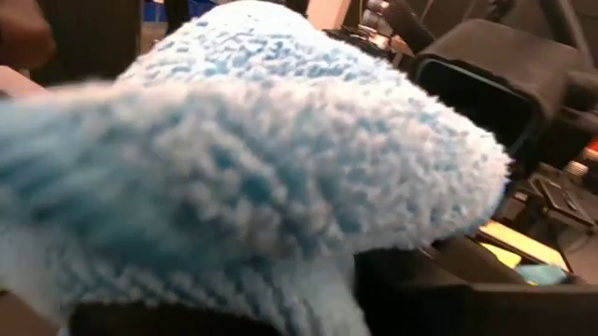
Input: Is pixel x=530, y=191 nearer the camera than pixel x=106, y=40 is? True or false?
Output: true
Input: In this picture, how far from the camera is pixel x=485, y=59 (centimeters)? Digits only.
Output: 11
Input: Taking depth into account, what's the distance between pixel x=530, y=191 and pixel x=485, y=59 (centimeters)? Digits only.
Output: 232
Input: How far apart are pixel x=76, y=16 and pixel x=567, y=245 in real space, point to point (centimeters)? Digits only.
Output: 365
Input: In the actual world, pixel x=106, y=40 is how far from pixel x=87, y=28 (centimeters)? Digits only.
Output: 16
